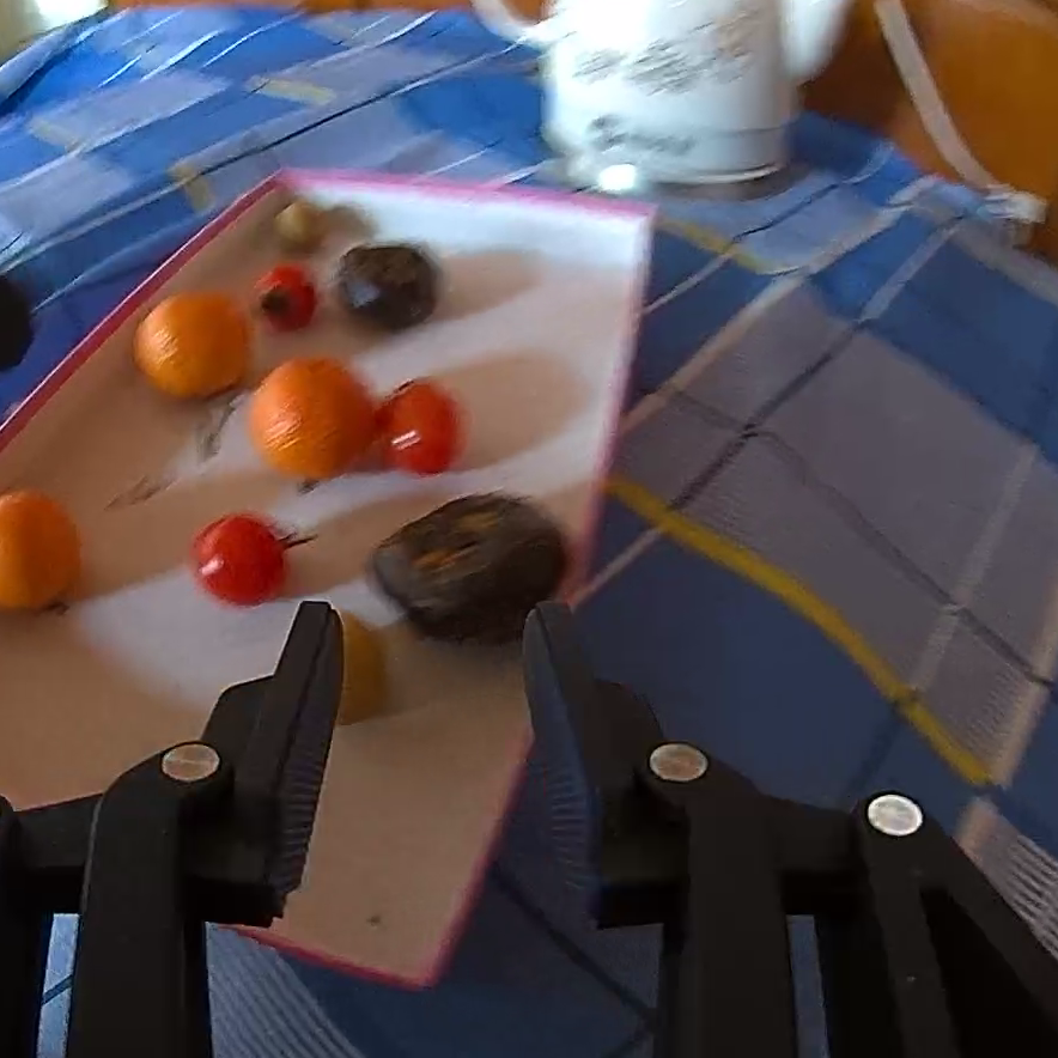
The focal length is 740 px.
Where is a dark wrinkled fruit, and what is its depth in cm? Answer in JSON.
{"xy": [484, 560], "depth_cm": 17.1}
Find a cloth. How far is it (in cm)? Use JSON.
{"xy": [936, 528], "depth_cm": 20.8}
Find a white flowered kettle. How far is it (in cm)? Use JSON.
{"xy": [676, 36], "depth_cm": 31.9}
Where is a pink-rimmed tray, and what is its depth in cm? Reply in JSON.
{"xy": [38, 706], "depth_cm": 17.4}
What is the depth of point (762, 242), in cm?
33.4
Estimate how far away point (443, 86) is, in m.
0.480
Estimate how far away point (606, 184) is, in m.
0.391
